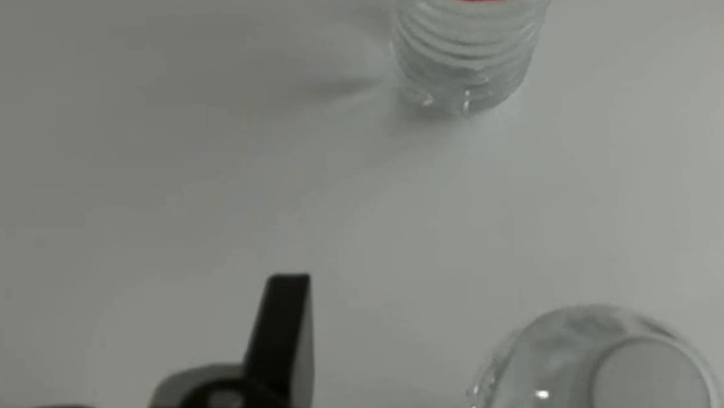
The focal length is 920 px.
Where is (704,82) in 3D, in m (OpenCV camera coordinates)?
(0.159, -0.056, 0.422)

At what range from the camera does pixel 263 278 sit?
391mm

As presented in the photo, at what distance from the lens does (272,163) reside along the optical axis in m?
0.410

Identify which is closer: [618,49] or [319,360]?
[319,360]

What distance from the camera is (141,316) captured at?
1.266 feet

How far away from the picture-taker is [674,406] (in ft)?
0.563

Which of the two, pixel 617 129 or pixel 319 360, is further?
pixel 617 129

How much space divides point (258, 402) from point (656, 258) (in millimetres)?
310

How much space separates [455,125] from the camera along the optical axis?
1.367 ft

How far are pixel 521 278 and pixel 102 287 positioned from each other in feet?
0.578

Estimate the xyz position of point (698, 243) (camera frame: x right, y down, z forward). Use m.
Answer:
(0.145, 0.017, 0.394)

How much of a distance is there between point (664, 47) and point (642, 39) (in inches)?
0.41

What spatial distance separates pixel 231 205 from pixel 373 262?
0.219 feet

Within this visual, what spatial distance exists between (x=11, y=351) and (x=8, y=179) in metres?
0.077

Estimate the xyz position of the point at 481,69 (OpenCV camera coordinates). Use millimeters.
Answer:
(49, -55, 377)

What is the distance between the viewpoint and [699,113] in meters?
0.416

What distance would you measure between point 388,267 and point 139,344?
107mm

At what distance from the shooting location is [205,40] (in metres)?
0.432

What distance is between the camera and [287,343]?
0.131 meters

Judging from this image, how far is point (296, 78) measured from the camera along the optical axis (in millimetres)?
425

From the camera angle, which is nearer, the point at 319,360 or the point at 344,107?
the point at 319,360
